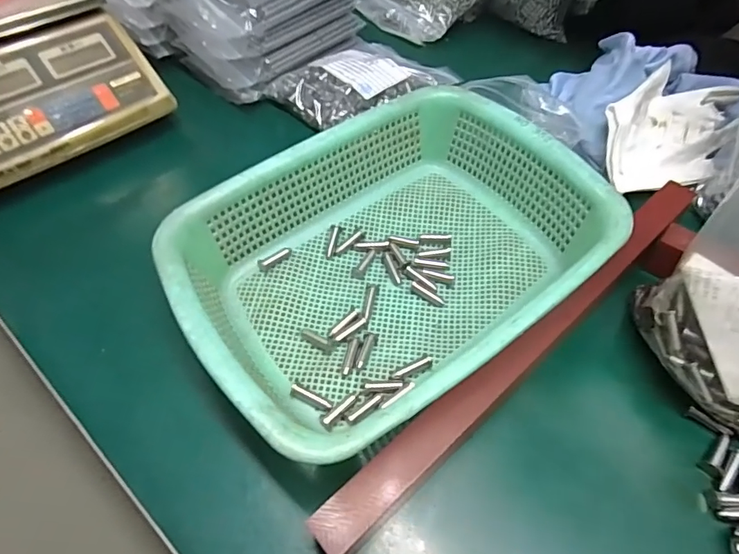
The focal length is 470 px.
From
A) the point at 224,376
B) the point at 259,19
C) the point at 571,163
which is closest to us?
the point at 224,376

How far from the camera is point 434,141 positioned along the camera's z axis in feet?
1.417

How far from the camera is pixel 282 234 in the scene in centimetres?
40.1

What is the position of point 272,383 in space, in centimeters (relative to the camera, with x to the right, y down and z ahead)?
(-6.8, 7.4, 32.7)

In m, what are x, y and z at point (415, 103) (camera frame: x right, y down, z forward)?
(0.040, -0.150, 0.403)

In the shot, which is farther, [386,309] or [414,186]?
[414,186]

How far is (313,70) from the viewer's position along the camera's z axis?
1.694ft

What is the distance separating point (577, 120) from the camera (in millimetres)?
440

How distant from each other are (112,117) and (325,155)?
0.239m

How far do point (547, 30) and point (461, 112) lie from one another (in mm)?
304

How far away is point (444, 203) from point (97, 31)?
0.389 metres

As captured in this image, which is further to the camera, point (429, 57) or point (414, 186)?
point (429, 57)

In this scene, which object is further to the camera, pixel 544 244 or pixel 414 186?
pixel 414 186

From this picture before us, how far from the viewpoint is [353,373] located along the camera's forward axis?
0.332 meters

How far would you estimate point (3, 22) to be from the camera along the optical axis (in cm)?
45.1

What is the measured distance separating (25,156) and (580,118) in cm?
51.7

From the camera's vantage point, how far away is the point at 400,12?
61.6 centimetres

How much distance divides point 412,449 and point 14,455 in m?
1.703

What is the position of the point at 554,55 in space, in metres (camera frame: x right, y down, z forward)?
(0.238, -0.285, 0.595)

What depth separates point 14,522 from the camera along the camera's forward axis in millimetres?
1420

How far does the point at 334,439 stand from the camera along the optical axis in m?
0.243

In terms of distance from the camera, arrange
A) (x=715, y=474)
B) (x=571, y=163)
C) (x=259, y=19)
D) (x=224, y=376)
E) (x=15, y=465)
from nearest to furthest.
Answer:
1. (x=224, y=376)
2. (x=715, y=474)
3. (x=571, y=163)
4. (x=259, y=19)
5. (x=15, y=465)
